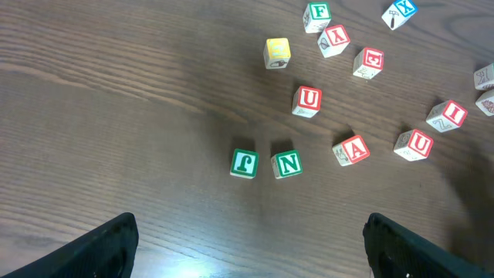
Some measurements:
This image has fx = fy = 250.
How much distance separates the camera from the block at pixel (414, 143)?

33.2 cm.

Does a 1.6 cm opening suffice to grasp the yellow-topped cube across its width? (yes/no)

No.

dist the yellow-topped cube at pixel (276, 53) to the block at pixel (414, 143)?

22.0 cm.

